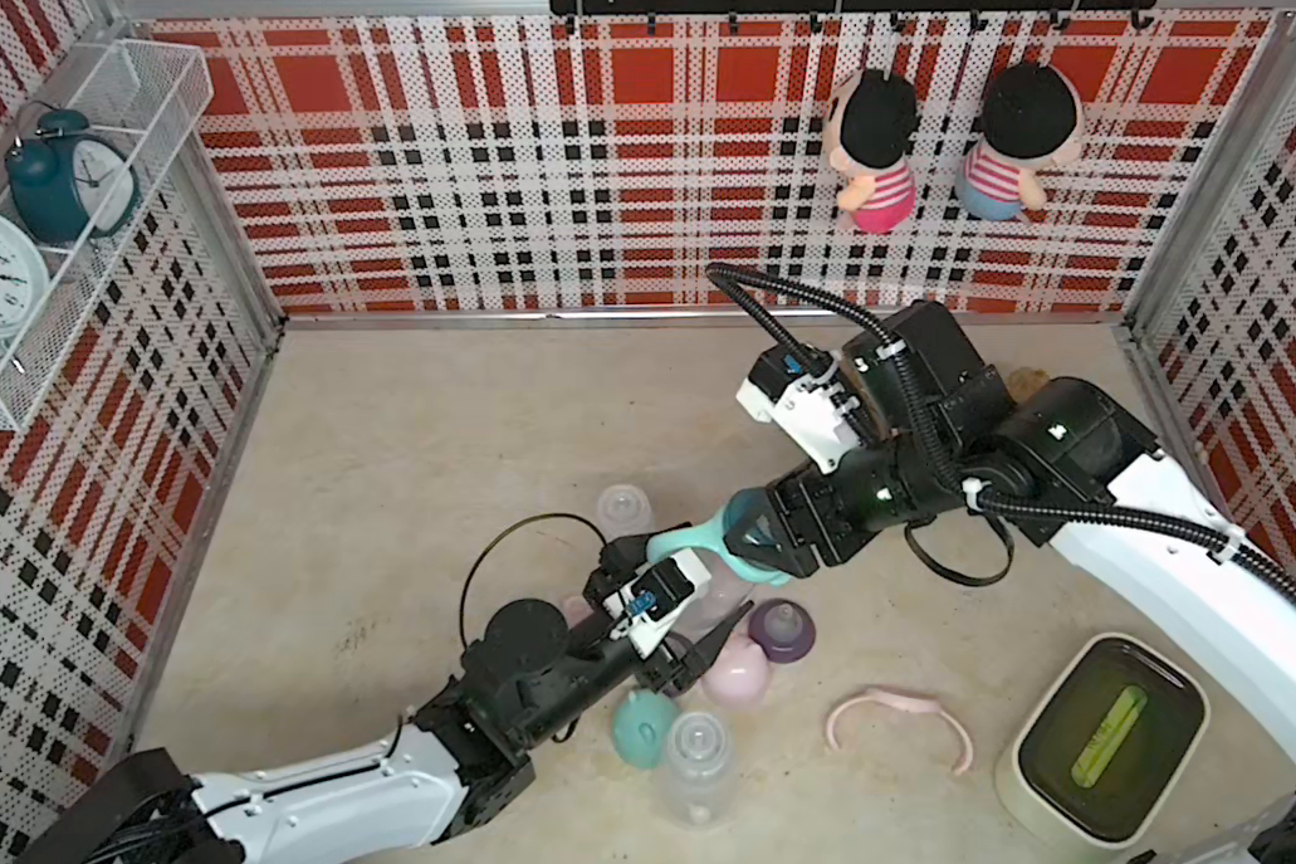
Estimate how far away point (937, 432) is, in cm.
52.1
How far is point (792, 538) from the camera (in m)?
0.614
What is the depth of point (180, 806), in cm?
47.2
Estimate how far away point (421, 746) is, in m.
0.610
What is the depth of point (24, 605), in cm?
80.8
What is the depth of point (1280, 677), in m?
0.434
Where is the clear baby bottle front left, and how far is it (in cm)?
(698, 741), 74.6 cm
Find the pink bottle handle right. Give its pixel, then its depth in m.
(900, 701), 0.849 m
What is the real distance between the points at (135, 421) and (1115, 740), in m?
1.022
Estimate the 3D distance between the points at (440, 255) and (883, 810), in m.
0.844
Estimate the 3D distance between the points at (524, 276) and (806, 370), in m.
0.716
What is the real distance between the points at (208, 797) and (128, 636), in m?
0.589
